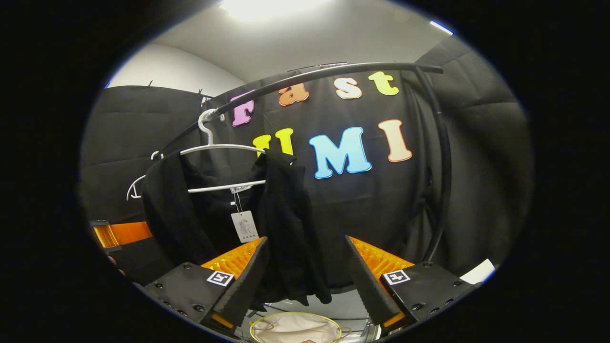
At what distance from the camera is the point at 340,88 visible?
89.6 cm

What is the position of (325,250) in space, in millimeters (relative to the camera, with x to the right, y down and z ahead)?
(118, 544, 836)

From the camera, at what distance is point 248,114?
1.049m

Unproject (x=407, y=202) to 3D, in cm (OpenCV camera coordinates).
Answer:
(60.0, 19.1, 74.8)

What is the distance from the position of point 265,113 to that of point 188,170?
91.2 cm

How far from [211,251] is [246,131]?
3.313 ft

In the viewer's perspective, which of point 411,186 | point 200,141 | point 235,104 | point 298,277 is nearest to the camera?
point 235,104

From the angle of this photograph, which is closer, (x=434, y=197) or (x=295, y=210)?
(x=295, y=210)

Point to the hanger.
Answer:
(210, 146)

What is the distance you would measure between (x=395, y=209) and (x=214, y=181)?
88.9cm

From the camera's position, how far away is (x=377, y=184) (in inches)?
30.95

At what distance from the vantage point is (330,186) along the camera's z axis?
851 mm

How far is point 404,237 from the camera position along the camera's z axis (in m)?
0.770

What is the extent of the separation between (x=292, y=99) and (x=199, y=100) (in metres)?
1.130

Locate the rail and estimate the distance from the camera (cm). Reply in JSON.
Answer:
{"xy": [305, 78], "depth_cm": 19.5}

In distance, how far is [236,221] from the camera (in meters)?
0.313

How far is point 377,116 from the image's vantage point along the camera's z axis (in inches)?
31.96

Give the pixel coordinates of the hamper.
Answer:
(295, 328)

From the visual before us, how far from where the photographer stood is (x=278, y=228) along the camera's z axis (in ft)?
0.978
